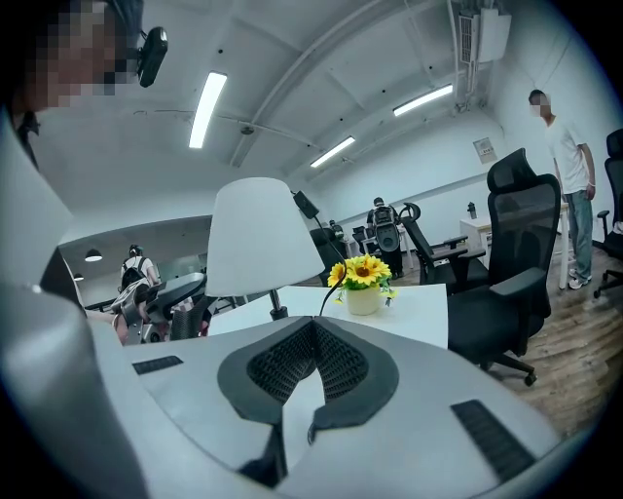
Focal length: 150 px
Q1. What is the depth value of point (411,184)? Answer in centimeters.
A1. 309.6 centimeters.

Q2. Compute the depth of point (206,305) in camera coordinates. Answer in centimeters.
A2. 19.4 centimeters.

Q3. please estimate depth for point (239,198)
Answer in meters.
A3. 0.197 meters.

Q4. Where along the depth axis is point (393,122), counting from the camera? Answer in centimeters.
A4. 264.0 centimeters.

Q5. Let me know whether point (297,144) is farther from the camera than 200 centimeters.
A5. Yes.

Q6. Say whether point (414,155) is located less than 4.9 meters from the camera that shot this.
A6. Yes.

